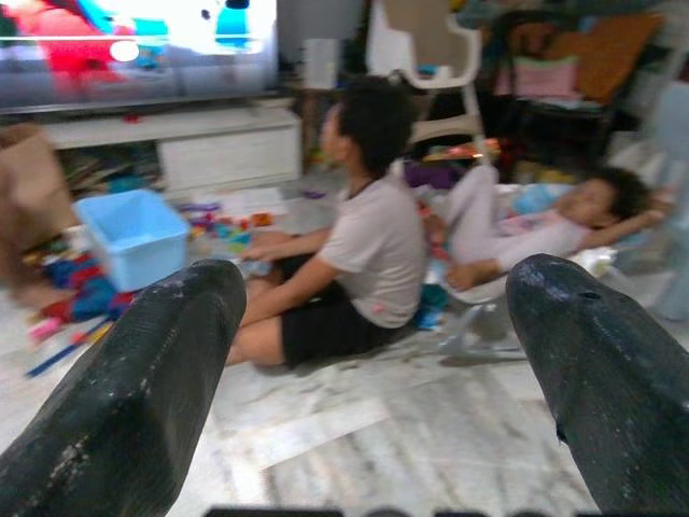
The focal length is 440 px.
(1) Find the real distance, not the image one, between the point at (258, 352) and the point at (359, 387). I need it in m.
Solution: 0.270 m
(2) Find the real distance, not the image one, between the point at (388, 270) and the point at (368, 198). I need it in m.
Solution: 0.186 m
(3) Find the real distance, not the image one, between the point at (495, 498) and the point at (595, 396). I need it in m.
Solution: 1.013 m
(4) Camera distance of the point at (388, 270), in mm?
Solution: 1071 mm
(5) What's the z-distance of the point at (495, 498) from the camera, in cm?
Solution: 92.0 cm
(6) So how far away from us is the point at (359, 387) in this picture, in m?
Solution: 1.125 m
